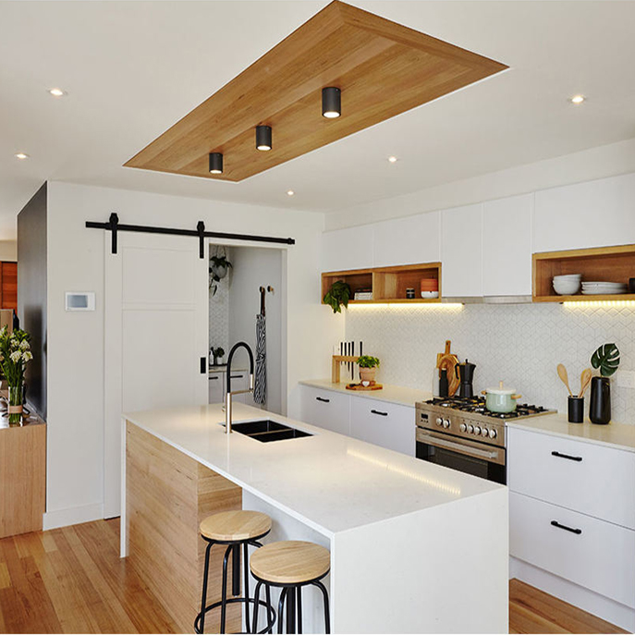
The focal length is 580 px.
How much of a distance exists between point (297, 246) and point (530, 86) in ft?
10.8

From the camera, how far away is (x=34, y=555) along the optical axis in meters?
3.81

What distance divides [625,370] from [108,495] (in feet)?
12.3

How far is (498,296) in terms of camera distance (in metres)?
3.85

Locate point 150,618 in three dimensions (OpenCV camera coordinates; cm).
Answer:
(-85, 154, 298)

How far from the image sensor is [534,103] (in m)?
2.62

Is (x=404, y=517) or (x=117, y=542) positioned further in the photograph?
(x=117, y=542)

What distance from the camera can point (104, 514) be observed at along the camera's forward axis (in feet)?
14.7

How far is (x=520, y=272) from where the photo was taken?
12.1ft

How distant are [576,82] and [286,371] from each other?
3.70 meters

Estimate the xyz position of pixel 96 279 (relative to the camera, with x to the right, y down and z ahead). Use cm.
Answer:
(-169, -29, 448)

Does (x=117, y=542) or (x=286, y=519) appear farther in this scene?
(x=117, y=542)

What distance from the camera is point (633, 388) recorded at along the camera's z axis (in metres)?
3.38

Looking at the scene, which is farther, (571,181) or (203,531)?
(571,181)

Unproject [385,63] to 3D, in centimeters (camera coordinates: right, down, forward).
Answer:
(26, -97, 223)

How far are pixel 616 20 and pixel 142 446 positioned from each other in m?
3.05

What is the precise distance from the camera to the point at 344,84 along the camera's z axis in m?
2.43

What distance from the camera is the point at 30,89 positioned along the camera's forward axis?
246 cm

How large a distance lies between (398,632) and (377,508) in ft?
1.22

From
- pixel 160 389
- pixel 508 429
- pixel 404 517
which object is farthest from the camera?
pixel 160 389

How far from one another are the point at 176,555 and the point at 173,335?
7.20ft

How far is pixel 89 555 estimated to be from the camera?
150 inches

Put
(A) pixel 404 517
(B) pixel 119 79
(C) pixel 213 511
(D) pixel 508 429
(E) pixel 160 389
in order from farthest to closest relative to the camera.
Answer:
(E) pixel 160 389 → (D) pixel 508 429 → (C) pixel 213 511 → (B) pixel 119 79 → (A) pixel 404 517
